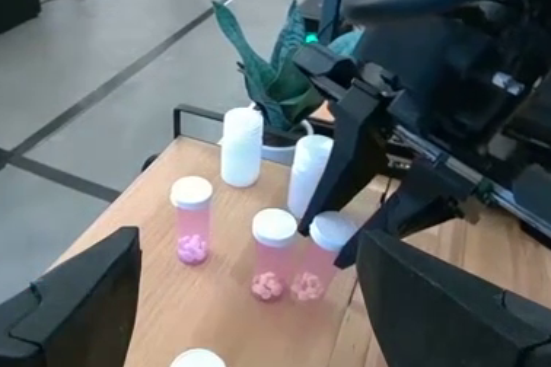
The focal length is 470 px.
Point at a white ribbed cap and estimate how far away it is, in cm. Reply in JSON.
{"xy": [334, 229], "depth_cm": 28.1}
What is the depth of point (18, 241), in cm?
164.5
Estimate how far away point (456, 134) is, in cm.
24.4
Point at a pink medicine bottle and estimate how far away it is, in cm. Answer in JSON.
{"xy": [191, 190], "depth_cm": 30.4}
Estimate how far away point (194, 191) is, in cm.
30.3
